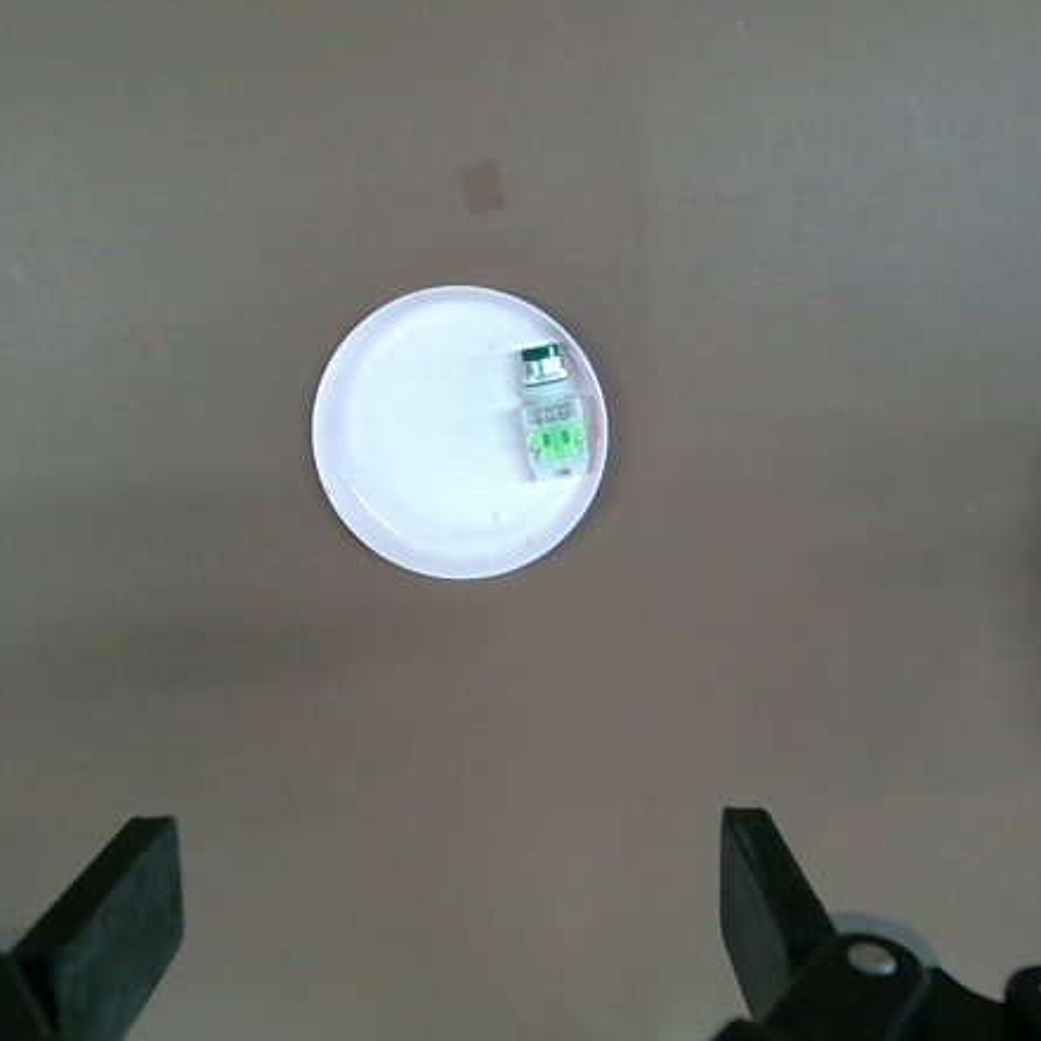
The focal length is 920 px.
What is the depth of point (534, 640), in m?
0.616
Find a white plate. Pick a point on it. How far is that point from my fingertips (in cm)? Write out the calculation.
Where the fingertips would meet: pixel (457, 830), depth ≈ 16.4 cm
White plate: pixel (421, 456), depth ≈ 59.1 cm
Forward = object depth - fingertip depth = 59.1 - 16.4 = 42.7 cm
Right of the fingertips ≈ -5.0 cm
Down from the fingertips ≈ -8.0 cm
Straight-line distance = √(forward² + right² + down²) = √(42.7² + (-5.0)² + (-8.0)²) = 43.7 cm
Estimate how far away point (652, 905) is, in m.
0.651
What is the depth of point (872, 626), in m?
0.615
